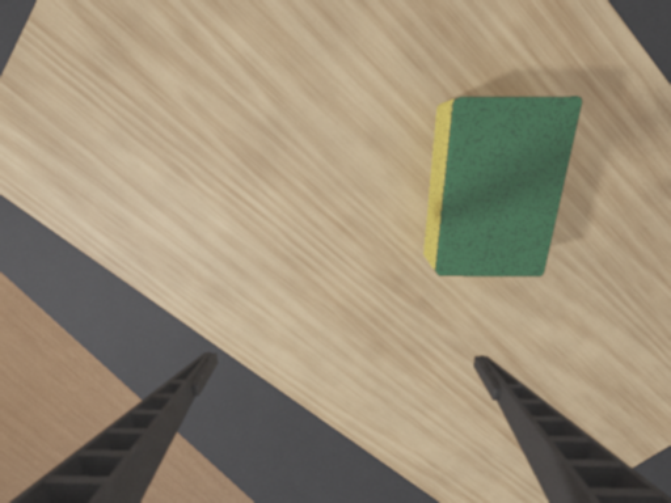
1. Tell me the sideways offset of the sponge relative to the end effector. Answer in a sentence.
That's 9.1 centimeters right.
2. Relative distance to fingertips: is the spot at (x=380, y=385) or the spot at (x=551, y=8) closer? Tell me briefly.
the spot at (x=380, y=385)
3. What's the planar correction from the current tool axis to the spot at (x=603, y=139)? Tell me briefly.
17.5 centimeters right and 9.1 centimeters up, roughly.
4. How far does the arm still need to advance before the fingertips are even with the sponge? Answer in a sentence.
That'd be 8.1 centimeters.
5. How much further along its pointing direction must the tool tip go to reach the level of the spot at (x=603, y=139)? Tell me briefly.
12.1 centimeters.
